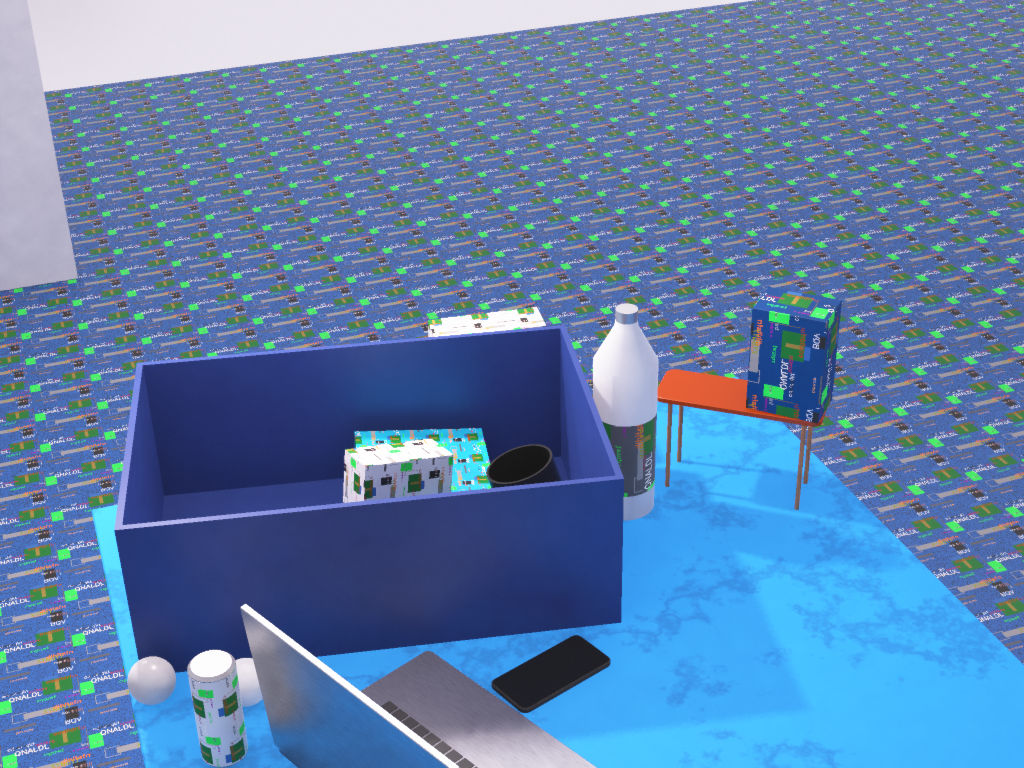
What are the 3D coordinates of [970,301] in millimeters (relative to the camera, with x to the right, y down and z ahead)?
(1318, -237, 4349)

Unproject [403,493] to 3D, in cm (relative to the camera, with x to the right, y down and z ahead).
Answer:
(-13.9, 14.0, 194.0)

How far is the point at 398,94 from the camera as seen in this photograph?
19.625 feet

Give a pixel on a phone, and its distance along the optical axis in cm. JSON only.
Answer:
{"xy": [550, 673], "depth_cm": 183.3}

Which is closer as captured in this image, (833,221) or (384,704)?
(384,704)

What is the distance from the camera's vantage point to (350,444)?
7.198 feet

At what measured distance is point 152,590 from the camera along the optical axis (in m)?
1.795

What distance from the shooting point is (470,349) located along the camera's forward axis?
2.145 m

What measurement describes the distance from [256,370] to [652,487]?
1.894ft

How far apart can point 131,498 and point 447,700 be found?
458 millimetres

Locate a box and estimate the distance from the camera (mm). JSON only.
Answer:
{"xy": [793, 354], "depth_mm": 2011}

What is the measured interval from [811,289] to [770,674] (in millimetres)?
2733

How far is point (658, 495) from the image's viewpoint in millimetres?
2171

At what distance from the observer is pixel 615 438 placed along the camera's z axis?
6.739ft

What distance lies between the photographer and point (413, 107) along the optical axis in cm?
584.9

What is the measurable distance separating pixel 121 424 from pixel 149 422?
6.000ft

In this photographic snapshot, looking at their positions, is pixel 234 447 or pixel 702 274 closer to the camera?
pixel 234 447

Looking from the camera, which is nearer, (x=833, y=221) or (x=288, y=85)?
(x=833, y=221)

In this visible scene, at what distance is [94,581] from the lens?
10.803 ft
